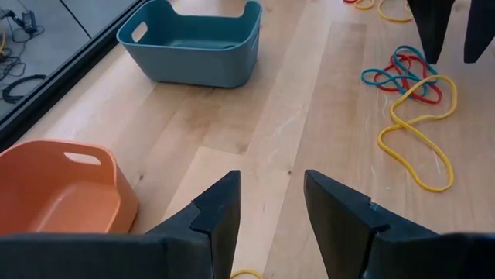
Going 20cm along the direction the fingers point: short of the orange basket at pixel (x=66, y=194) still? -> no
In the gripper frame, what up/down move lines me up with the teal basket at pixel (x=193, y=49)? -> up 5.7cm
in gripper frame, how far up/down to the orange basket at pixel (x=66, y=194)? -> down 6.7cm
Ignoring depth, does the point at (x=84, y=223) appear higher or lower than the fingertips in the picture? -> lower
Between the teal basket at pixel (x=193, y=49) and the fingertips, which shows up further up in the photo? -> the teal basket at pixel (x=193, y=49)
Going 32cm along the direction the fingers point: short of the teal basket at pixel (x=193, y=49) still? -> no
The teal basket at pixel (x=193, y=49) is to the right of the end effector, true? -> no
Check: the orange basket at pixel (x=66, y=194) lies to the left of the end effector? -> yes
